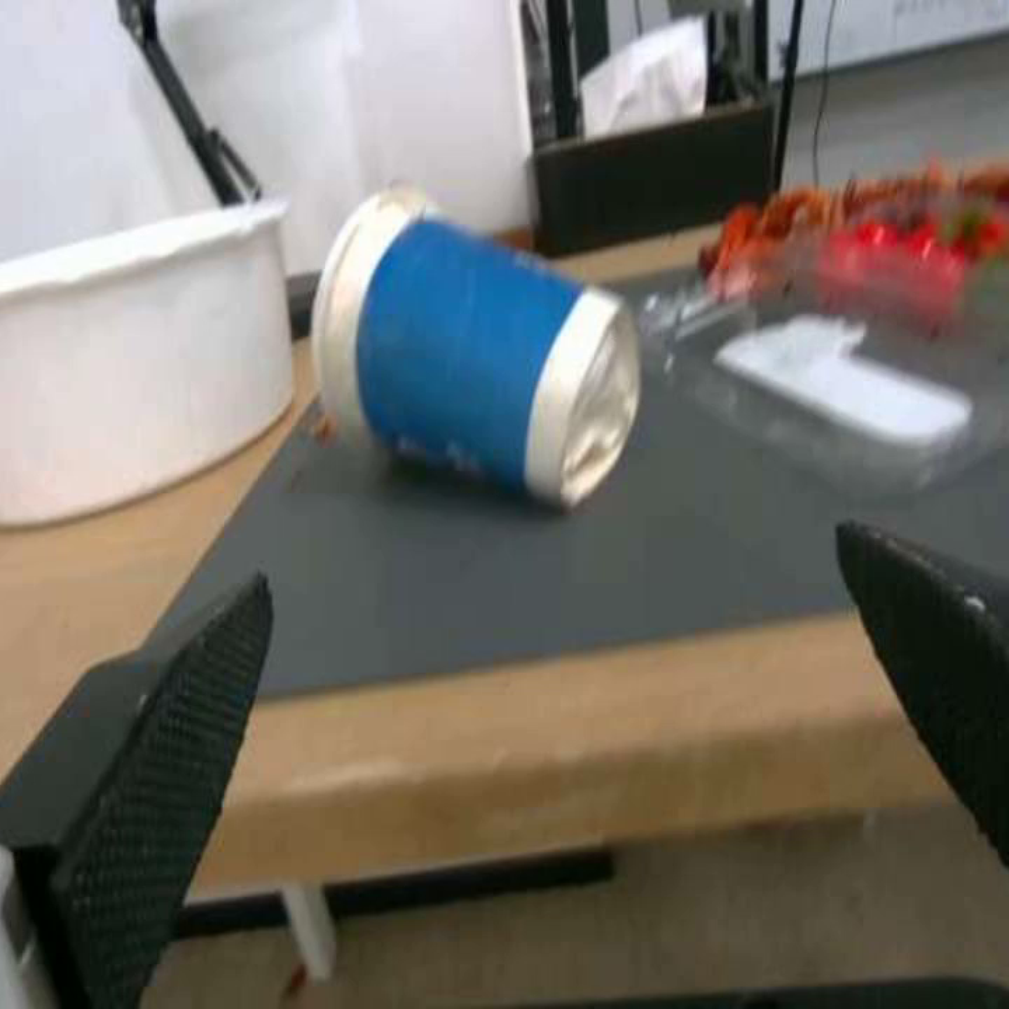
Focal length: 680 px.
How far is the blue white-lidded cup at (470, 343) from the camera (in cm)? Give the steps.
Real size ~ 13.3 cm
Edges: (317, 296), (640, 396)
Apparent size = sqrt((640 - 317)**2 + (396 - 296)**2) = 338 px
Depth = focal length * real size / apparent size = 680 * 13.3 / 338 = 26.8 cm
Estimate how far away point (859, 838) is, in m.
1.02
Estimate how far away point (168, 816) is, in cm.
8.4
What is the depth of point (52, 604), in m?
0.28
